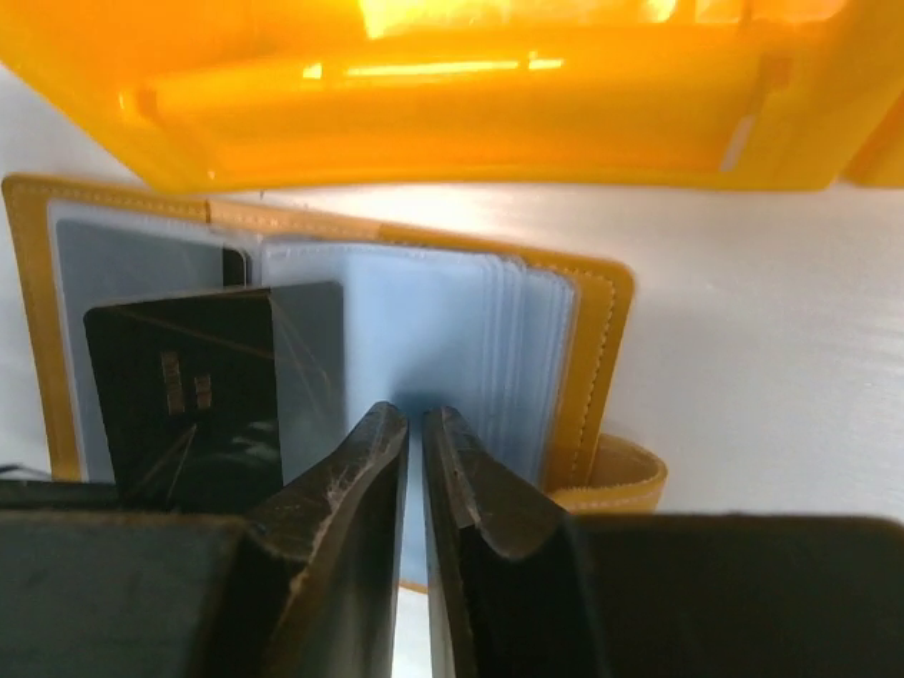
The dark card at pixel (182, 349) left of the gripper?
Yes
